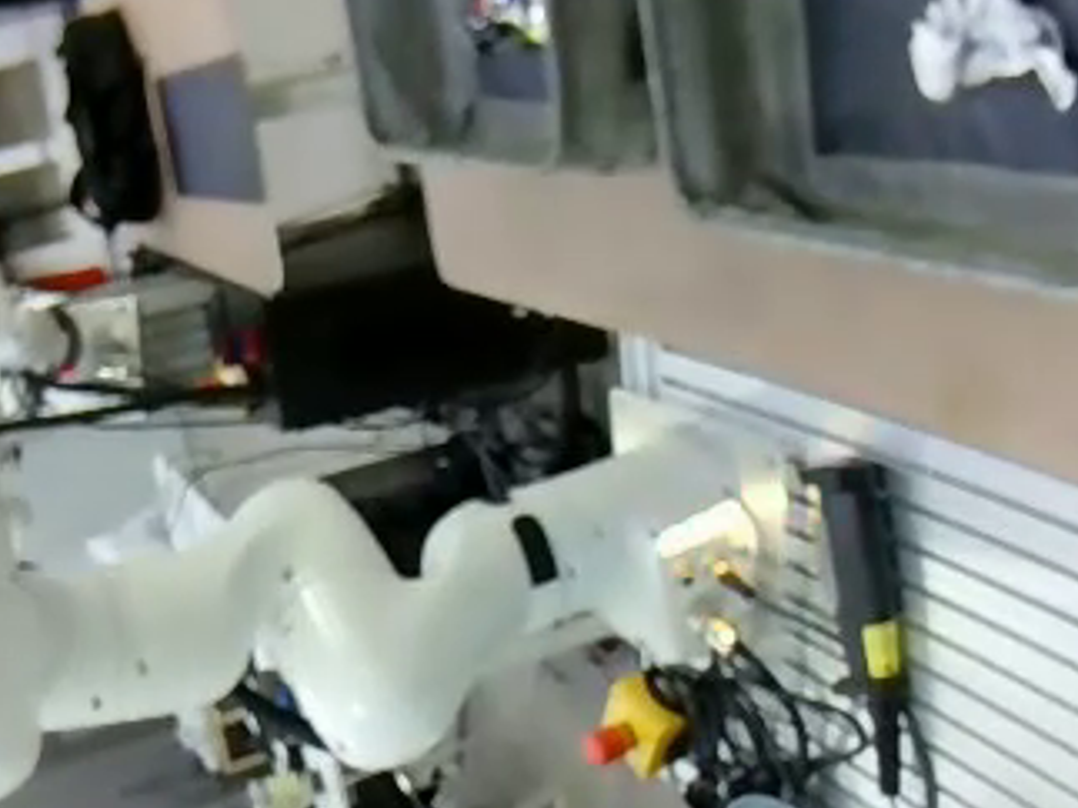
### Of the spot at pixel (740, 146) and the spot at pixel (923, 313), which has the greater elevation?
The spot at pixel (740, 146) is higher.

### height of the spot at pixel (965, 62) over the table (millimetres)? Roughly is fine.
Its height is 31 mm.

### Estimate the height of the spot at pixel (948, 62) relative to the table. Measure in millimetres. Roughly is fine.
It's 37 mm up.

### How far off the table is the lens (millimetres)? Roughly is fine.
It's 445 mm up.

